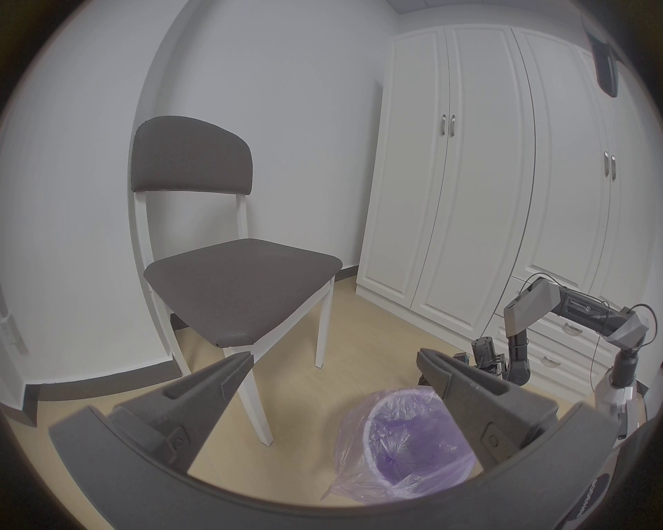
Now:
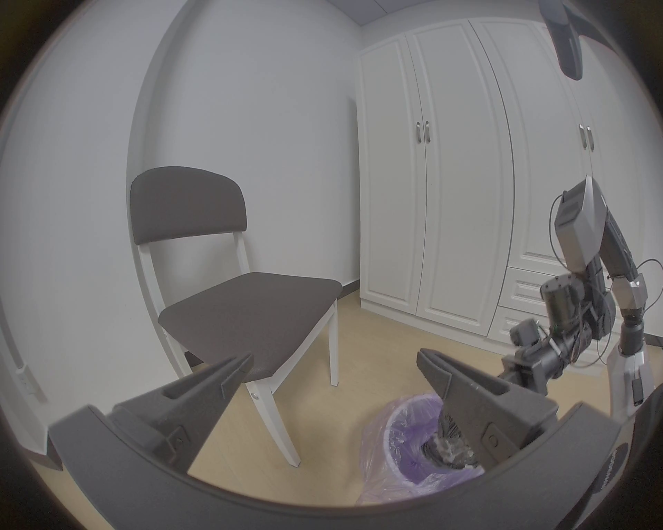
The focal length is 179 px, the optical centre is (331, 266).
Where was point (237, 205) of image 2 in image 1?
[245, 167]
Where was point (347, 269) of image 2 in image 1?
[348, 252]
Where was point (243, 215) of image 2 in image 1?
[249, 178]
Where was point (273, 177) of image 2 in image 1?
[286, 146]
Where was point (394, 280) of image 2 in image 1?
[394, 270]
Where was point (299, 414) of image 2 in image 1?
[278, 391]
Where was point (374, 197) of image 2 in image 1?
[387, 183]
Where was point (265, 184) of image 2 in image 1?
[277, 151]
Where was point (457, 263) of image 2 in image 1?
[460, 263]
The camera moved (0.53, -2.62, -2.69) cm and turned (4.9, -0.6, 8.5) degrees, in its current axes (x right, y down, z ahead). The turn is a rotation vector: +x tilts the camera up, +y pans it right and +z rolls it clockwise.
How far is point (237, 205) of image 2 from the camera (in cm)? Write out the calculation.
Same point in image 1: (245, 167)
Lens distortion: too large to triangulate
Depth ≈ 56.9 cm
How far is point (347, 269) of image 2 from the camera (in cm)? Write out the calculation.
Same point in image 1: (348, 252)
Lens distortion: small
Corrected for the turn = (348, 252) rotated by (-4.9, 0.6, -8.5) degrees = (349, 265)
Shift in y = 265 - 269 = -4 px, too small to triangulate
Depth ≈ 138.8 cm
